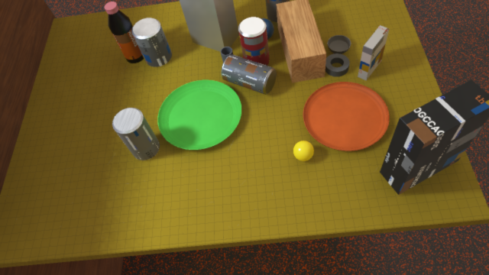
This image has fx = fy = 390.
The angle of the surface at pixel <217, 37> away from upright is 0 degrees.
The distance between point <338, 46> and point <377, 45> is 149 millimetres.
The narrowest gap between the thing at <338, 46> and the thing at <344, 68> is 10 millimetres.
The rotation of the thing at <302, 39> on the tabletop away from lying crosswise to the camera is 82 degrees.
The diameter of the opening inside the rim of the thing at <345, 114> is 187 millimetres.
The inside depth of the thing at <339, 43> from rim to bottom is 13 millimetres.
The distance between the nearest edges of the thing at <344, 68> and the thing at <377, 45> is 28 millimetres.
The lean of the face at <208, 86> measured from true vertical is 56 degrees.
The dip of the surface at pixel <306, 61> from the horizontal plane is 89 degrees.
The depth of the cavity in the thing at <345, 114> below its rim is 10 millimetres.
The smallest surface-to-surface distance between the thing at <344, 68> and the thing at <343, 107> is 27 millimetres.
